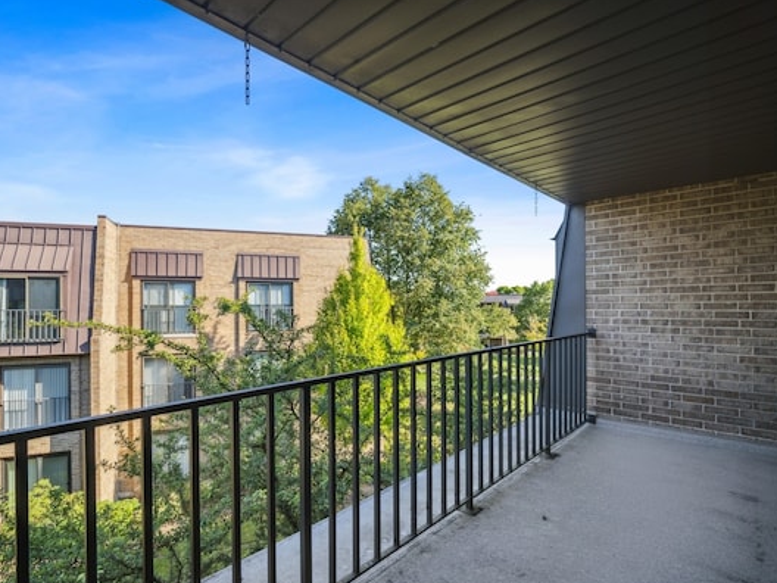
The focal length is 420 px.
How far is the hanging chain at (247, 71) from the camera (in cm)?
180.3
